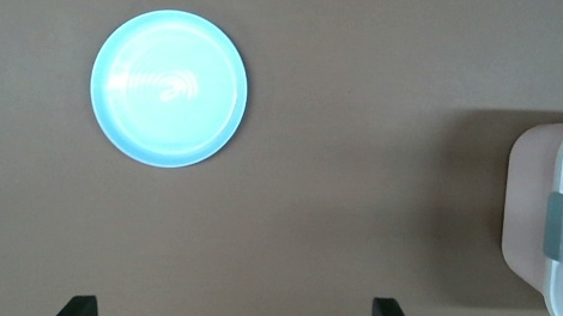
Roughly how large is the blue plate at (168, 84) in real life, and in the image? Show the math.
Physical size ≈ 18.6 cm
Edge pixels: (113, 33), (224, 144)
Size in pixels = √((224 - 113)² + (144 - 33)²) = 157 px
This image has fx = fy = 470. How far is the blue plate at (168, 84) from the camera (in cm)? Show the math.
Distance from the camera = focal length × physical size / size in pixels = 470 × 18.6 / 157 = 55.7 cm
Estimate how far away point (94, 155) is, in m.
0.574
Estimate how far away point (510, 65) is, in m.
0.578
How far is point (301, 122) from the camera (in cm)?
57.7
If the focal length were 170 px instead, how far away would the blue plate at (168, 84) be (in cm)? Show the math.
Distance from the camera = focal length × physical size / size in pixels = 170 × 18.6 / 157 = 20.1 cm
